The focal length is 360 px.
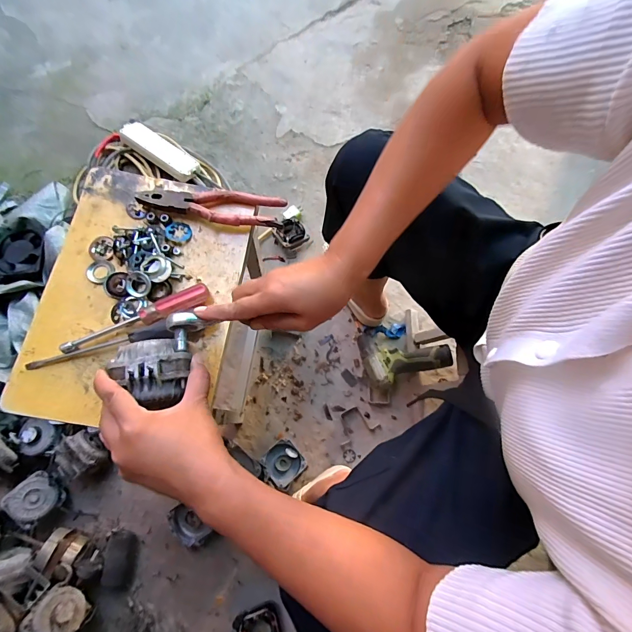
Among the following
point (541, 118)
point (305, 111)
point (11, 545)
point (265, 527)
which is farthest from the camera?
point (305, 111)

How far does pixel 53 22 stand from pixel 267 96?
77.7 cm

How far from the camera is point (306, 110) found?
3.578ft

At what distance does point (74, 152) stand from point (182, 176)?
0.370 m

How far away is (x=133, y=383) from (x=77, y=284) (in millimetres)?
194

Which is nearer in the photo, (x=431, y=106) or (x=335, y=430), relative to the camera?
(x=431, y=106)

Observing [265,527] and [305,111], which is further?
[305,111]

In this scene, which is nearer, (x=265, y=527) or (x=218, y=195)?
(x=265, y=527)

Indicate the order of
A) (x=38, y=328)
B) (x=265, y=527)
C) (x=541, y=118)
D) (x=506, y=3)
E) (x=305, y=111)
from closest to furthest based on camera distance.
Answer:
(x=541, y=118) → (x=265, y=527) → (x=38, y=328) → (x=305, y=111) → (x=506, y=3)

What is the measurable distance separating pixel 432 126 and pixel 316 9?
1.374 m

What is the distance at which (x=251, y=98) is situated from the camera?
1.099 meters

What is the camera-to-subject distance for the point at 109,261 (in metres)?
0.459

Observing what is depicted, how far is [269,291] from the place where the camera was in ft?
1.132

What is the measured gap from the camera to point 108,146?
3.209 feet

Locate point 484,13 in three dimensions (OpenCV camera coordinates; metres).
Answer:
(0.578, -1.038, 1.222)

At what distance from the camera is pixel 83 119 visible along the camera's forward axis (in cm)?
108.6

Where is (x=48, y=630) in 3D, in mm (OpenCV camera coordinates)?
(-449, 526, 596)

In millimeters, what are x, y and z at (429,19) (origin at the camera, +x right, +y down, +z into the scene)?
(384, -1005, 1207)

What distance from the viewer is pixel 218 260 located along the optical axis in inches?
18.51

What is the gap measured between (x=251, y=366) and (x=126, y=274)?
45.8cm

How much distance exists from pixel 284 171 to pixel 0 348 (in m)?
0.811

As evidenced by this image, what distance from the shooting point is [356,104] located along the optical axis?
1137 mm

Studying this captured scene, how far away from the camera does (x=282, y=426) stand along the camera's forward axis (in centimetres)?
83.6
